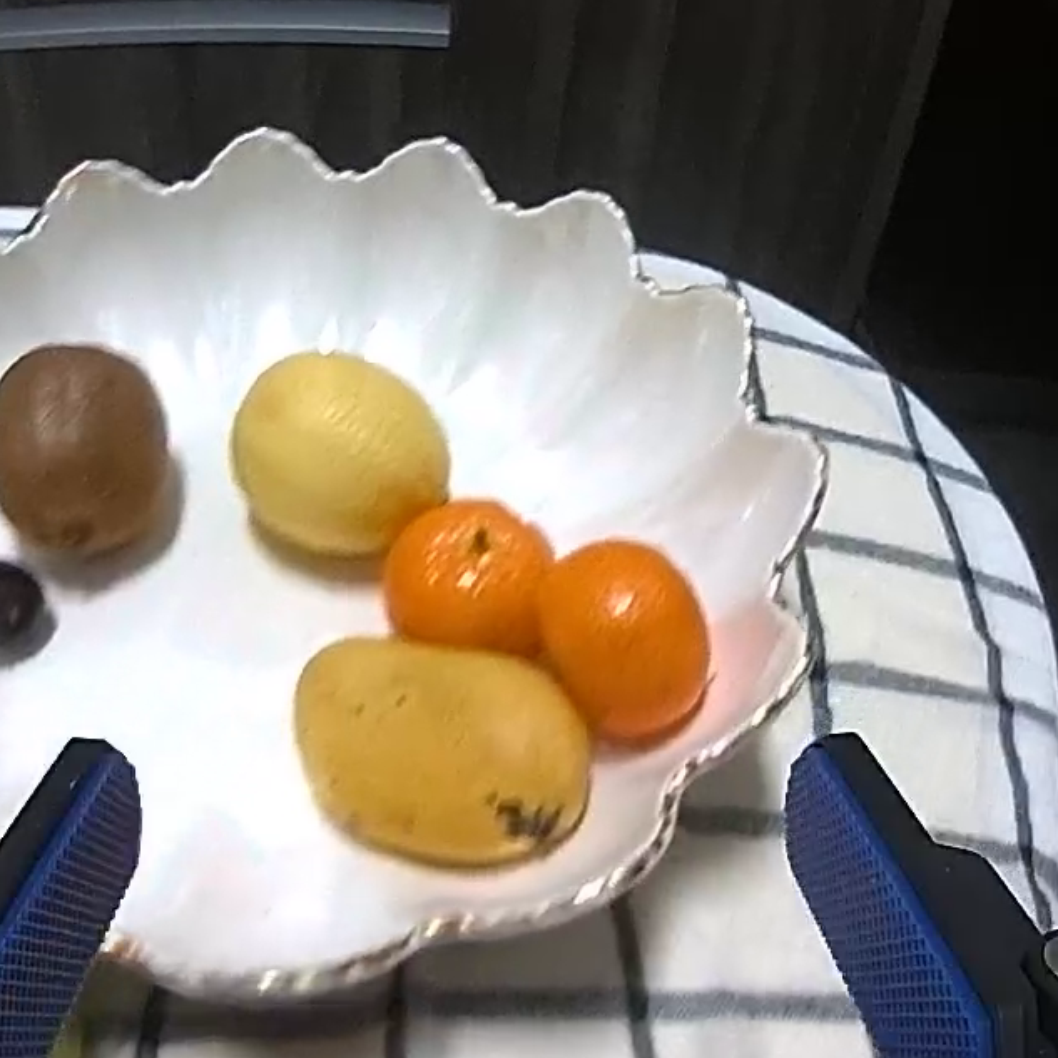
Input: Reading the picture like a line of English text, which of the kiwi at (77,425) or the lemon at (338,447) would you reach last?
Output: the lemon
Input: After exchanging the two side halves of this picture, would the right half contain the kiwi?
Output: yes
Input: Nudging the lemon so it sits nearer the image's vertical centre line means moving it which way, left or right?
Output: right
